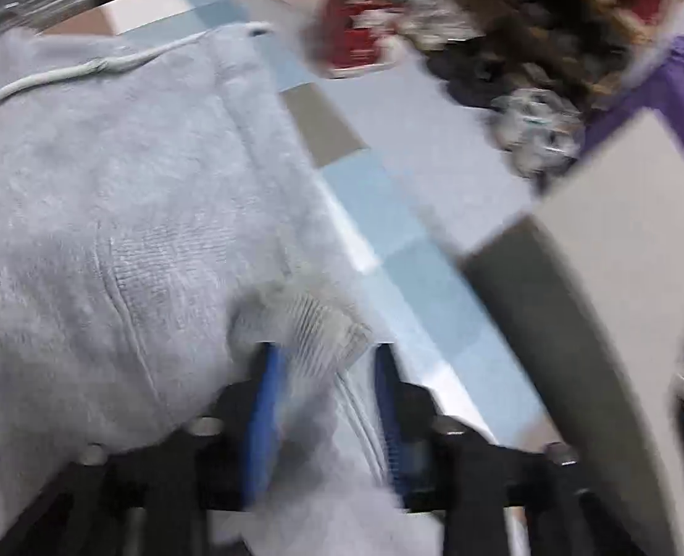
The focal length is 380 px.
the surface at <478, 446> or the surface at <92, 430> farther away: the surface at <92, 430>
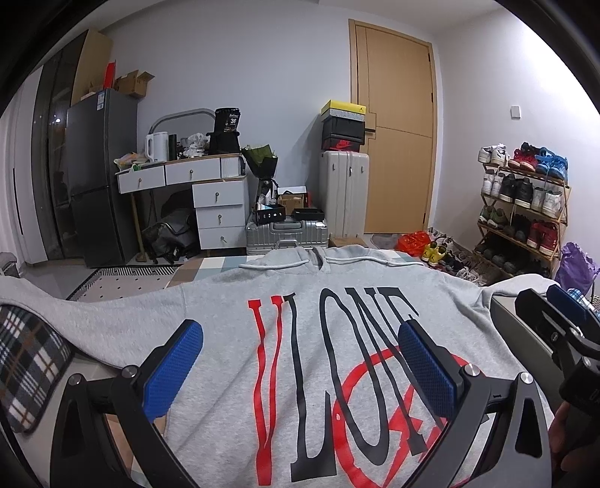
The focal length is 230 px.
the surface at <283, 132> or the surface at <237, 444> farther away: the surface at <283, 132>
